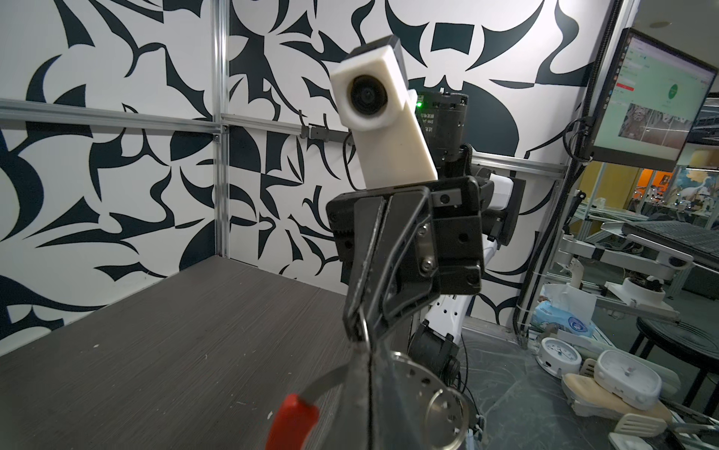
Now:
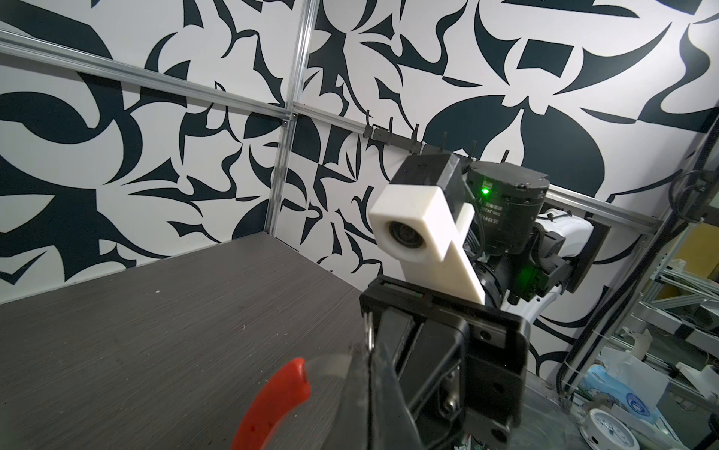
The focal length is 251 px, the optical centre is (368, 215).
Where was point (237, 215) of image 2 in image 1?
[181, 243]
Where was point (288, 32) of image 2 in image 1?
[200, 41]
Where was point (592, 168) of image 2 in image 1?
[508, 131]
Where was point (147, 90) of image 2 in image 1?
[36, 125]
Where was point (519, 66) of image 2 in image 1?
[432, 49]
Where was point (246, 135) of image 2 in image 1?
[174, 157]
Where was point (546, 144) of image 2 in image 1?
[468, 116]
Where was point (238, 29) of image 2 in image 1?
[140, 44]
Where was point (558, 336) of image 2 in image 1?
[507, 284]
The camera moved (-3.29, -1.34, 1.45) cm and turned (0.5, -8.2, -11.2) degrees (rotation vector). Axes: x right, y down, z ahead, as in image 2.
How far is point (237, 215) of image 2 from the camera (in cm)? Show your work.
Match in image 1: (181, 243)
Lens distortion: small
With the camera's turn undone = (181, 243) rotated by (-0.5, 8.2, 11.2) degrees = (230, 212)
Parallax in x = 230 − 237 = -7 px, too small to triangulate
Depth by eye ≈ 85.7 cm
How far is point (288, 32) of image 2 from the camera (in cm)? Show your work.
Match in image 1: (200, 41)
Lens distortion: small, but non-square pixels can throw off triangulation
Depth by eye ≈ 77.9 cm
